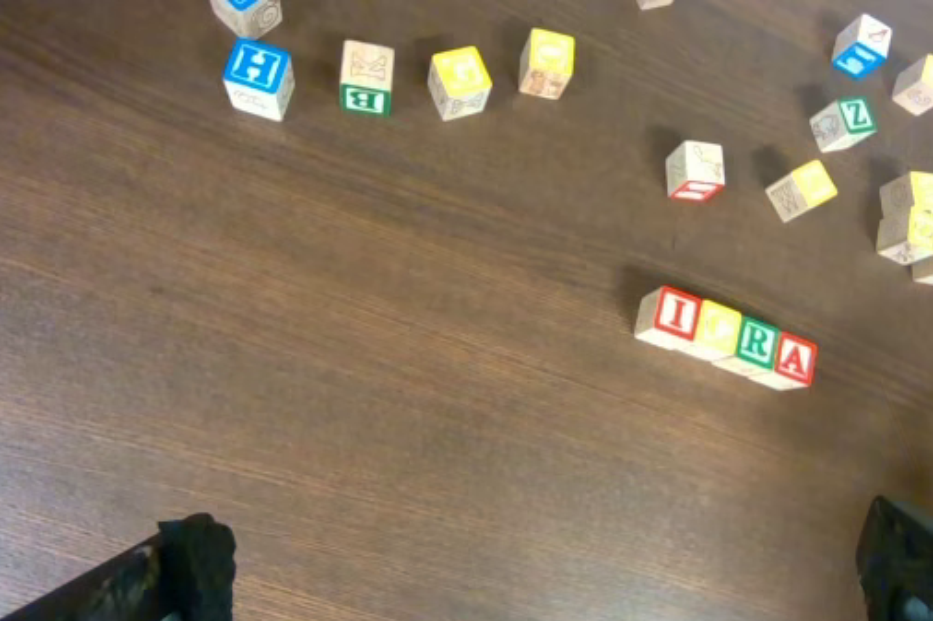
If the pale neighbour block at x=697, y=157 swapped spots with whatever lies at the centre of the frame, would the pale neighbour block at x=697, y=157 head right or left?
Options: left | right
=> left
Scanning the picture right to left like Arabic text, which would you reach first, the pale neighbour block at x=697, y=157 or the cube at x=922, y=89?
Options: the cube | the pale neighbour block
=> the cube
